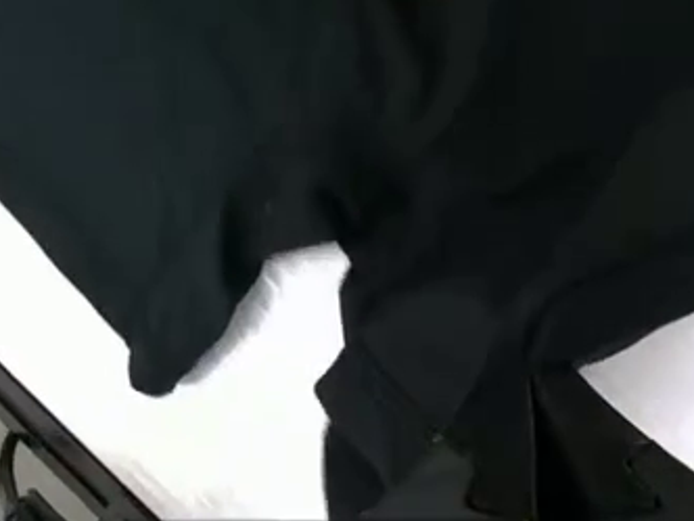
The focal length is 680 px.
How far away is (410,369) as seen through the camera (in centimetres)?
20.7

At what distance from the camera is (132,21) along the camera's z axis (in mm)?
246

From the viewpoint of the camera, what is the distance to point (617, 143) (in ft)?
0.57

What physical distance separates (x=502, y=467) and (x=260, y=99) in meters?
0.18

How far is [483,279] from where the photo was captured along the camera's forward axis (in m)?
0.19

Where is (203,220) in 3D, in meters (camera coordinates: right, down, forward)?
(-0.048, -0.014, 0.245)

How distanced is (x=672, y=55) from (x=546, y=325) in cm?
7.9

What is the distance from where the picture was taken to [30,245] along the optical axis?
294mm

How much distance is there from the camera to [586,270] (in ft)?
0.59

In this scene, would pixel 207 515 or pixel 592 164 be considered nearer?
pixel 592 164

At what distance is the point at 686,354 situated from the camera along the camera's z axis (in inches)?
7.23

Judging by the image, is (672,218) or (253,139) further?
(253,139)

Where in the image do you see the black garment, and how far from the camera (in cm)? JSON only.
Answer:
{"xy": [414, 415], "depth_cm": 21.0}

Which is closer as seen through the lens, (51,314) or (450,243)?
(450,243)

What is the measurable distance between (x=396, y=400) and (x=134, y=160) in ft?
0.42

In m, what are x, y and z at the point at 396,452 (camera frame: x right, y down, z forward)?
(0.016, 0.062, 0.216)

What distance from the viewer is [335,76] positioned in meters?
0.21

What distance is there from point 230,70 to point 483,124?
9.0cm
